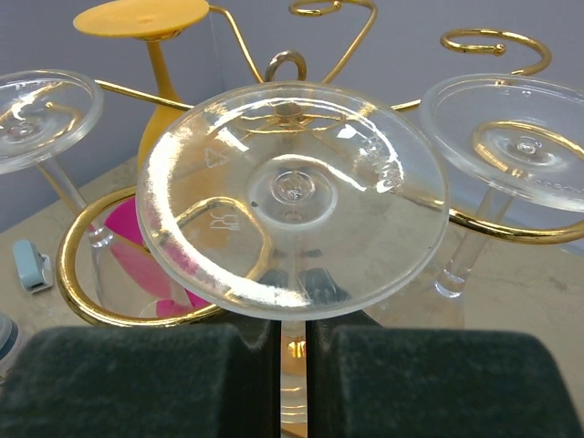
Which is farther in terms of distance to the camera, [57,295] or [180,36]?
[180,36]

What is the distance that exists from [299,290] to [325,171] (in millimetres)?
30

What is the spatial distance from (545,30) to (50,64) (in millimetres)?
676

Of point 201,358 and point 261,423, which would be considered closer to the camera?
point 201,358

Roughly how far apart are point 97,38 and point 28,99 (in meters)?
0.530

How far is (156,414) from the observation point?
3.0cm

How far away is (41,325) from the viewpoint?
44.0 centimetres

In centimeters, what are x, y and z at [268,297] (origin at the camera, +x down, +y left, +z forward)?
(1.3, 0.5, 6.4)

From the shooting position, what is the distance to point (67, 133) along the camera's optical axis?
0.138 metres

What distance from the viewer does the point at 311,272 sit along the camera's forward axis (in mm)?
67

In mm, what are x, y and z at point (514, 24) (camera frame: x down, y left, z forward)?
(-239, -259, 424)

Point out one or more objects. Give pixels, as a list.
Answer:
- wine glass (292,195)

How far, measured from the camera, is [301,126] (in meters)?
0.089

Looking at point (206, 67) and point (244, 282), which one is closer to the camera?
point (244, 282)

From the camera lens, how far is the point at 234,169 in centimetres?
8.2

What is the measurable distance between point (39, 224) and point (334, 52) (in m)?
0.552

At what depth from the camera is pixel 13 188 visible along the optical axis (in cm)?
57.1

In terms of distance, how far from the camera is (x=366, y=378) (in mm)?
32
